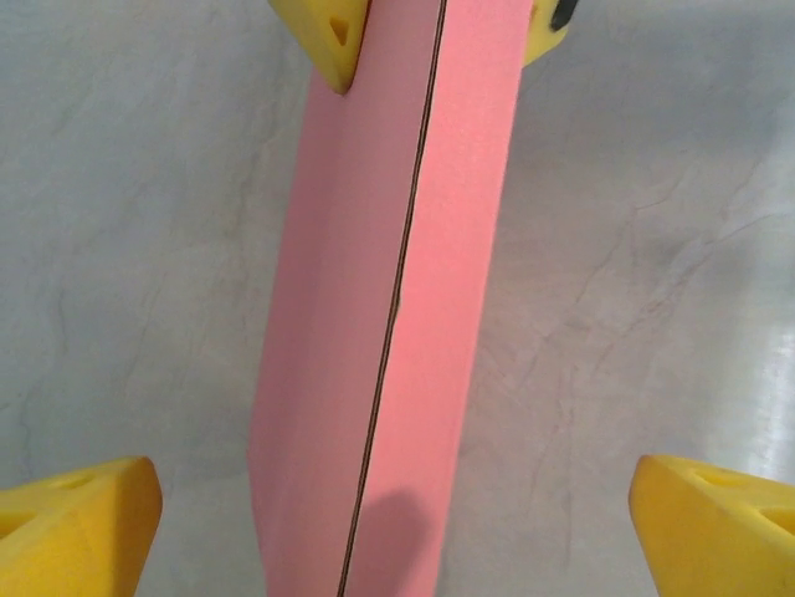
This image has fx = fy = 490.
pre-approach TCP alignment for the thin pink card paper box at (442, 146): 0.4 inches right; 2.3 inches up
fingertip plane to the thin pink card paper box: 1.0 inches
